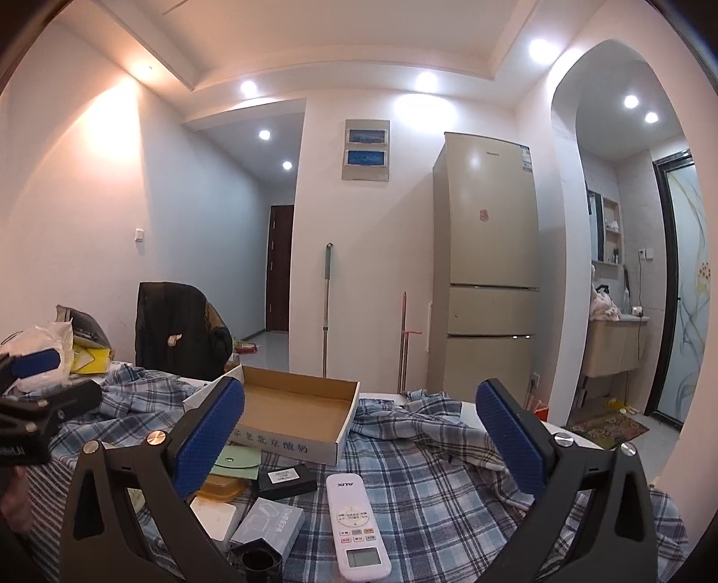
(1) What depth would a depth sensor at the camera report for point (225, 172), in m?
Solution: 2.83 m.
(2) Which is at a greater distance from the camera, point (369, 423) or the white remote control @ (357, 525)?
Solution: Point (369, 423).
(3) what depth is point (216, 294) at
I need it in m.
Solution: 2.95 m.
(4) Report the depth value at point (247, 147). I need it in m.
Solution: 2.70 m.
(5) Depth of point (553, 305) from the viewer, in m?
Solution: 1.41 m.
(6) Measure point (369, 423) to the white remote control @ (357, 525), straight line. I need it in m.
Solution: 0.21 m.
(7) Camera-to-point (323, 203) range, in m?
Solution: 1.79 m.
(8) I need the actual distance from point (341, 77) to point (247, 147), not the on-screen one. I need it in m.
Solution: 1.64 m.
